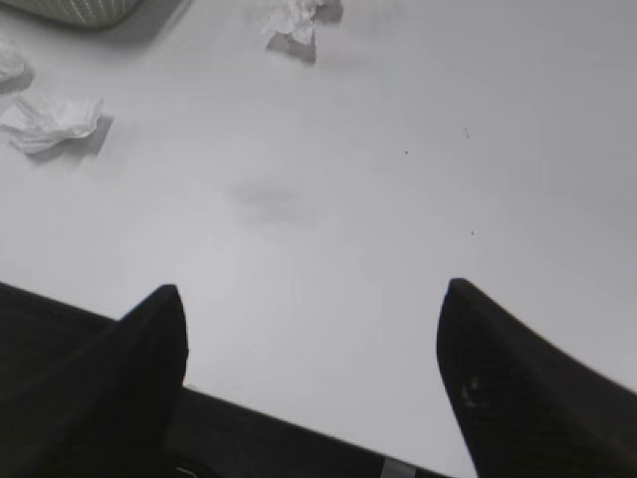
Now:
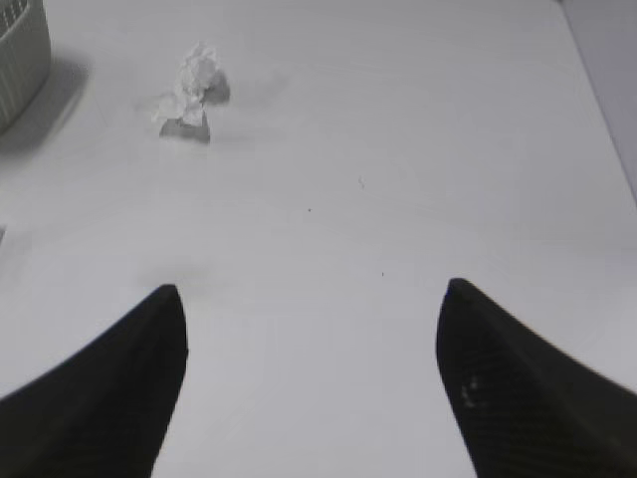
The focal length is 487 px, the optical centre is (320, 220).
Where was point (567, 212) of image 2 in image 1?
out of view
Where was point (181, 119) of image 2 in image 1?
[290, 34]
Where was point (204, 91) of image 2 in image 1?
[316, 7]
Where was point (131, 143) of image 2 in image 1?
[238, 53]
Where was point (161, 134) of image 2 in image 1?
[268, 48]
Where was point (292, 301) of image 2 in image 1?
[372, 239]
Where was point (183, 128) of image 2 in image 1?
[290, 45]
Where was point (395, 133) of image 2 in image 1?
[512, 83]
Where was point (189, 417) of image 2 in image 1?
[259, 328]
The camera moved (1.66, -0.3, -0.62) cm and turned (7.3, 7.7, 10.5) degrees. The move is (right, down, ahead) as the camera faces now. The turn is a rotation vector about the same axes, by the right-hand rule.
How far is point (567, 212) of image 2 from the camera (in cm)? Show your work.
In image 1: out of view, so can't triangulate
Depth by eye ≈ 41.0 cm
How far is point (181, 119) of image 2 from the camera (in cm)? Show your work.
In image 1: (290, 34)
Lens distortion: small
Without the rotation = (290, 34) rotated by (-7.3, -7.7, -10.5) degrees = (199, 113)
Parallax in x = 199 − 181 = 18 px
Pixels from centre = 199 − 320 = -121 px
Depth = (focal length × move right − pixels from centre × move ahead) ÷ parallax = (487 × 1.66 − (-121) × (-0.62)) ÷ 18 = (808.42 − 75.02) ÷ 18 = 733.4 ÷ 18 = 40.7 cm
